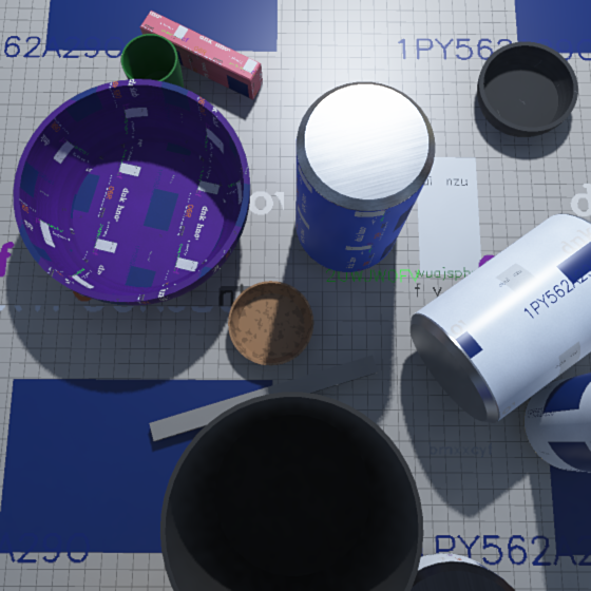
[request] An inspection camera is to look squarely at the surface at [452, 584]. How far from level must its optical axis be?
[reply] Approximately 90°.
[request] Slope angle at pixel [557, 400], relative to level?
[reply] Approximately 90°.
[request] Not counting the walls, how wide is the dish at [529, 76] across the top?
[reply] Approximately 59 mm.
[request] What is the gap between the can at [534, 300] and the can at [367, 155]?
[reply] Approximately 41 mm.
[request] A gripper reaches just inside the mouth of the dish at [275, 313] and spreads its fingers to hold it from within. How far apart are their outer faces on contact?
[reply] Approximately 50 mm.
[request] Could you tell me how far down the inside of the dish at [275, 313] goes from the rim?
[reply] Approximately 10 mm.
